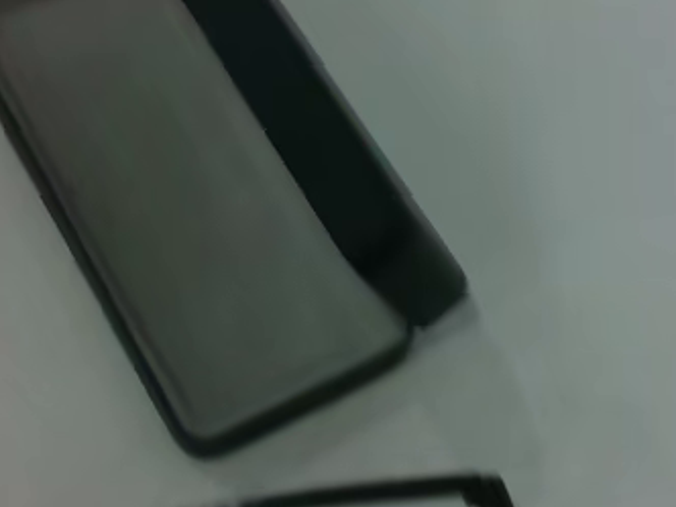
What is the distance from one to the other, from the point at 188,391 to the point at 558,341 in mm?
106

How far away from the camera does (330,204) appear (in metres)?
0.266

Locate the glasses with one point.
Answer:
(292, 505)

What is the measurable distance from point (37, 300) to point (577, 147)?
16.9 centimetres

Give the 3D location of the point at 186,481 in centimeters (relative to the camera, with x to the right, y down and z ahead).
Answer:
(-3.9, 5.9, 31.6)

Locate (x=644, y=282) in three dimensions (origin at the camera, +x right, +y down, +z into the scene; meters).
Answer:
(0.089, 0.008, 0.360)

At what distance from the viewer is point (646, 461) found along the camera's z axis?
332 mm

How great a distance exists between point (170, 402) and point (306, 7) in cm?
14.6

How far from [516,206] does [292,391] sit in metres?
0.095

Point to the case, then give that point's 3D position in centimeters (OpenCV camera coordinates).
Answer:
(170, 194), at (-4.7, -1.7, 34.6)

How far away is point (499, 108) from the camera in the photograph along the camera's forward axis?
1.273 feet

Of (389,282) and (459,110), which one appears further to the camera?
(459,110)

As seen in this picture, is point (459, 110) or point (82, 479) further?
point (459, 110)

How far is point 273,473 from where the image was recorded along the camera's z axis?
320 millimetres

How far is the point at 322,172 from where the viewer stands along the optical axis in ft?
0.883

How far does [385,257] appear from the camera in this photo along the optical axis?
265 millimetres

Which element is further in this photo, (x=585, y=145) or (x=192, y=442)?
(x=585, y=145)

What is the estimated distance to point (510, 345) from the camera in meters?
0.345

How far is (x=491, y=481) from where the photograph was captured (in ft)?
1.067
